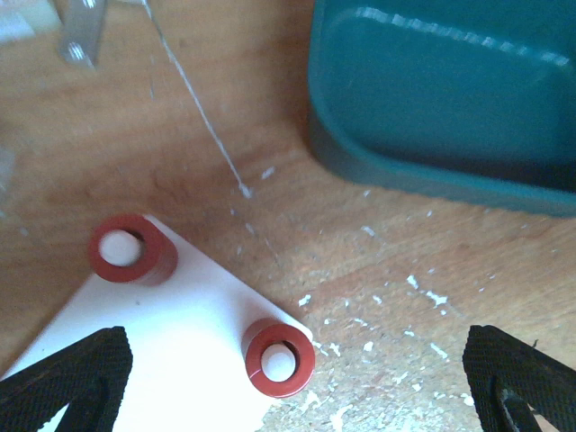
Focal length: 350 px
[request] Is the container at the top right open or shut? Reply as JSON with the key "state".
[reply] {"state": "open"}
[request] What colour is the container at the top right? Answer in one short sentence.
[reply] The container is dark teal green.
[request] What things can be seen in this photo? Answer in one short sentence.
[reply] There is a container, a white board with two red rings on white pegs, a worn wooden surface, and two black gripper fingertips.
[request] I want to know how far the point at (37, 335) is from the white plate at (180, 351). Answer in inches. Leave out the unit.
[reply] 3.2
